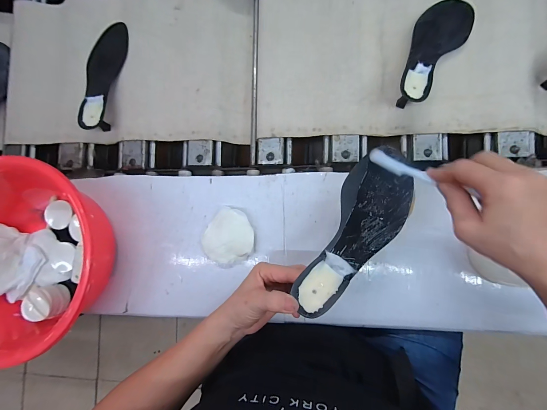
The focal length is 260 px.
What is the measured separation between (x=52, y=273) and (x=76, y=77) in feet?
1.227

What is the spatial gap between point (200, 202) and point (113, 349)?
1.448 metres

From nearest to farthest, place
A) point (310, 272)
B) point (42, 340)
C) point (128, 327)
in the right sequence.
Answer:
point (310, 272) → point (42, 340) → point (128, 327)

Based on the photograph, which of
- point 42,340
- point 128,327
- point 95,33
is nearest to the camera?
point 42,340

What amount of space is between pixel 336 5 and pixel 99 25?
456 millimetres

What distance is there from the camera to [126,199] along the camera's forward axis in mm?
461

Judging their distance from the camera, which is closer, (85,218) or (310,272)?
(310,272)

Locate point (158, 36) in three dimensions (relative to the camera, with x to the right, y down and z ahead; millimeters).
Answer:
(-222, -326, 508)

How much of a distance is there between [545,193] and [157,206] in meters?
0.487

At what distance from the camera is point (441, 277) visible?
0.385m

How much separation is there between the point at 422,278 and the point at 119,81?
646 millimetres

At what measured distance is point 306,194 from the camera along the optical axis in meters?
0.421

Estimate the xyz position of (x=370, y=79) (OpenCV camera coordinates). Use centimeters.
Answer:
(17.1, -22.0, 46.1)

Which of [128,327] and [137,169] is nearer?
[137,169]

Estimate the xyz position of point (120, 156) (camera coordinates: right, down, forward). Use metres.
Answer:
(-0.298, -0.095, 0.512)

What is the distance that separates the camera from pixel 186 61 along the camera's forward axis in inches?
19.48

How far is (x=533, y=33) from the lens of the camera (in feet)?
1.438

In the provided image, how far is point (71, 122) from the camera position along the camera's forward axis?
0.509 metres

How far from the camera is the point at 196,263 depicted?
1.415 ft

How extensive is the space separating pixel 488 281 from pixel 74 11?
2.894 ft

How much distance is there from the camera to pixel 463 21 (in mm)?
443

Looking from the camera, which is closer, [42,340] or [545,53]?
[42,340]

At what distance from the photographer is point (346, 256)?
31.0 centimetres
